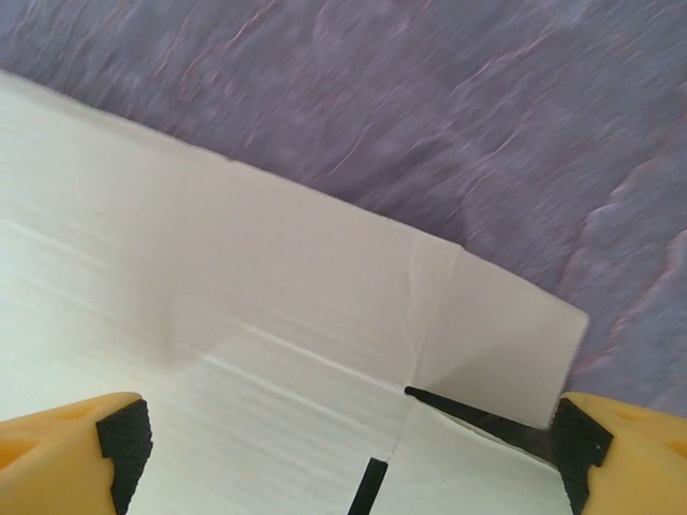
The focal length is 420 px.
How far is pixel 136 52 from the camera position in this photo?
0.436ft

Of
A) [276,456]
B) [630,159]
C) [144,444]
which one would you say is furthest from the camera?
[276,456]

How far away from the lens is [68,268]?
0.14m

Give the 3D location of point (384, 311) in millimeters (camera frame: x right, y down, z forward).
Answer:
(11, 17, 125)

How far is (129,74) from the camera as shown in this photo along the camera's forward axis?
5.26 inches

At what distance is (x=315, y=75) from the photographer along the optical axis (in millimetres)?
124

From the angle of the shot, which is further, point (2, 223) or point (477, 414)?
point (2, 223)

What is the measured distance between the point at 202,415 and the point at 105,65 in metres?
0.12

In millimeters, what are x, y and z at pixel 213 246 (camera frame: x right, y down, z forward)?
(-42, -2, 132)

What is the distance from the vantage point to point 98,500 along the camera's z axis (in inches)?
2.97

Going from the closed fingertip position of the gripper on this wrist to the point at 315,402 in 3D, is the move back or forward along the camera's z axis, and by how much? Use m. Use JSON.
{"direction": "forward", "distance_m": 0.036}

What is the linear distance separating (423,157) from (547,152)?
34 millimetres

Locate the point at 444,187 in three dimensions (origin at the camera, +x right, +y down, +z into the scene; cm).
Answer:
(2.8, -1.9, 12.0)

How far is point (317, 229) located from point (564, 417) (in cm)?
7.9

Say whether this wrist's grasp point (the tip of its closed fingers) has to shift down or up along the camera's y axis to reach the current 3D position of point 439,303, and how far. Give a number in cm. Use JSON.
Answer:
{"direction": "up", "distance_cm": 2.1}

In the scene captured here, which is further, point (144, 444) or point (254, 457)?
point (254, 457)

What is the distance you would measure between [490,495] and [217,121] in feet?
0.46

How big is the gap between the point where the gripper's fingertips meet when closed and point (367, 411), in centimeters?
3.6

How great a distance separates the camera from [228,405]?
5.27 inches

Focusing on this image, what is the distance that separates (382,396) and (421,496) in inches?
1.28

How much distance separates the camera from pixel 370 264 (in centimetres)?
12.5

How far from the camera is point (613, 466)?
0.236 feet

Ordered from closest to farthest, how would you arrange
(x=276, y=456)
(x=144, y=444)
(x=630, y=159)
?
1. (x=144, y=444)
2. (x=630, y=159)
3. (x=276, y=456)

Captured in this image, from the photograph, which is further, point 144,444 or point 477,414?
point 477,414

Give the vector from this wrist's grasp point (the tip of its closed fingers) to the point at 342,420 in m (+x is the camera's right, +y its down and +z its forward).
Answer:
(-0.002, 0.016, 0.035)

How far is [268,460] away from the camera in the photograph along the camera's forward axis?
13.3cm

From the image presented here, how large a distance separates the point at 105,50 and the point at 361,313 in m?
0.12
